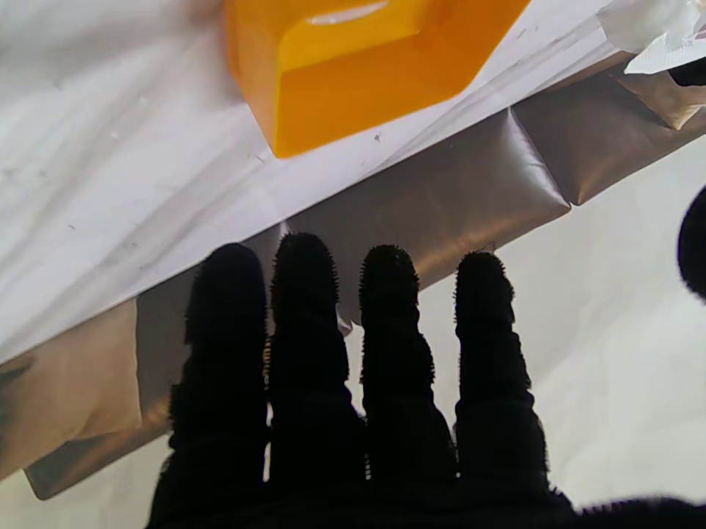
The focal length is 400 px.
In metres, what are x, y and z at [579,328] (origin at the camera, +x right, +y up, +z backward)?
(0.324, -0.092, -0.541)

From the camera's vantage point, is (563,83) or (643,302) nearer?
(643,302)

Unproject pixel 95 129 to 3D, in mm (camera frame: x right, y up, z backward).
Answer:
(-146, 78, -247)

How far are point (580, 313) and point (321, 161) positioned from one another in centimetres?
41.8

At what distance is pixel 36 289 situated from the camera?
0.389 metres

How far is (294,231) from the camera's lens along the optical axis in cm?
57.0

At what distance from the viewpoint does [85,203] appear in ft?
1.007

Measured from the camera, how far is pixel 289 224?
572mm

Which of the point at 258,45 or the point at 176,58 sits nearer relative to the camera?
the point at 258,45

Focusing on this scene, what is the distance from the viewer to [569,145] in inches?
24.05

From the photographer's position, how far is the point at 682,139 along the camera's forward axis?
2.083 feet

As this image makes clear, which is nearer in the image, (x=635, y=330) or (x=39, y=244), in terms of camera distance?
(x=39, y=244)

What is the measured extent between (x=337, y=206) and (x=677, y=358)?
54.3 centimetres

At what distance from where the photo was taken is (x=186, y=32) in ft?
0.705

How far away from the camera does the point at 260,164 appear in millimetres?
386

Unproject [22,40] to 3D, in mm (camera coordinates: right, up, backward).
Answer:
(-137, 93, -181)

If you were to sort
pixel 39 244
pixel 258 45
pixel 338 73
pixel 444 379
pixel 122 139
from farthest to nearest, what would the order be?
pixel 444 379 > pixel 39 244 > pixel 338 73 > pixel 122 139 > pixel 258 45

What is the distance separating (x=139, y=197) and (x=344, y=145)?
20.6 cm

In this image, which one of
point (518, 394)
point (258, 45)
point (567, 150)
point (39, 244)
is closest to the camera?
point (518, 394)

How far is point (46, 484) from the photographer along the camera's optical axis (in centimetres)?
48.5

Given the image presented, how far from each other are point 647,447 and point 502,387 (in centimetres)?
58.7

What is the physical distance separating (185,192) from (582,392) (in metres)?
0.540
